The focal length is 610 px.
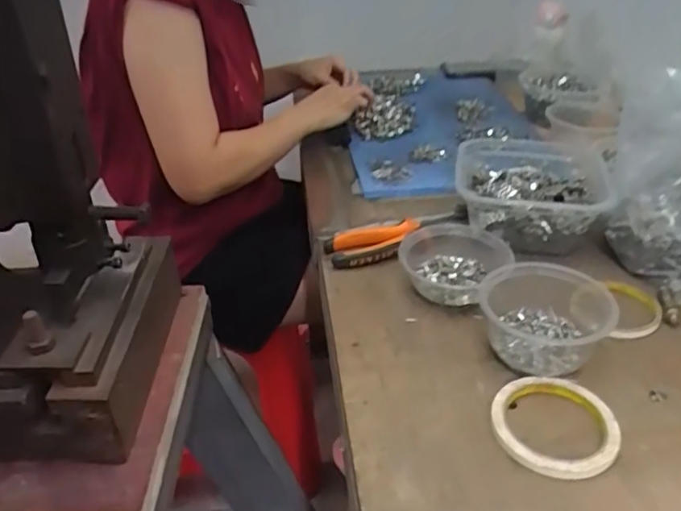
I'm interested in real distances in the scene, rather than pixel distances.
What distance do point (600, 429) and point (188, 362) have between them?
39.1 cm

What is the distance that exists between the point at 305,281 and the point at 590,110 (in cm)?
51.2

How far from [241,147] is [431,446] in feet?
1.80

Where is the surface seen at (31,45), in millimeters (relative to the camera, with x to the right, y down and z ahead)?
(-204, -139, 410)

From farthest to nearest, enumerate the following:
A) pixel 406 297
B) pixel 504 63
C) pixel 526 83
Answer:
pixel 504 63 > pixel 526 83 > pixel 406 297

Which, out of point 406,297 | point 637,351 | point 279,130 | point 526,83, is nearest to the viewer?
point 637,351

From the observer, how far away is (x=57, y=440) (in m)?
0.50

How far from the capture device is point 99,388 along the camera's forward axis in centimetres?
48.6

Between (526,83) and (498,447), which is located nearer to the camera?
(498,447)

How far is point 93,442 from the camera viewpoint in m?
0.50

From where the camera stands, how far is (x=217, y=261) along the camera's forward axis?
891 mm

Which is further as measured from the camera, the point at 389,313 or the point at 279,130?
the point at 279,130

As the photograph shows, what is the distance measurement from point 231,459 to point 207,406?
13.9 cm

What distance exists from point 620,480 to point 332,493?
0.83m

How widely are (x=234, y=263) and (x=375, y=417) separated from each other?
1.463 ft

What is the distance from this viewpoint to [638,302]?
613 millimetres

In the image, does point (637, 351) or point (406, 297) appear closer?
point (637, 351)

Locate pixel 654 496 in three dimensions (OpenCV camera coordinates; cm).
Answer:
(22.5, 17.3, 43.7)

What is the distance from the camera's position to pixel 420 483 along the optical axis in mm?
460

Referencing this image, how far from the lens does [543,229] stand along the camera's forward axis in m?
0.68

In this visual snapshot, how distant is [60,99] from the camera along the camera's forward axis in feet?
1.52

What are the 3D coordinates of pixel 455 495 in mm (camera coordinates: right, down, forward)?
(85, 176, 450)

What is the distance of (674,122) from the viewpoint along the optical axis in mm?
606
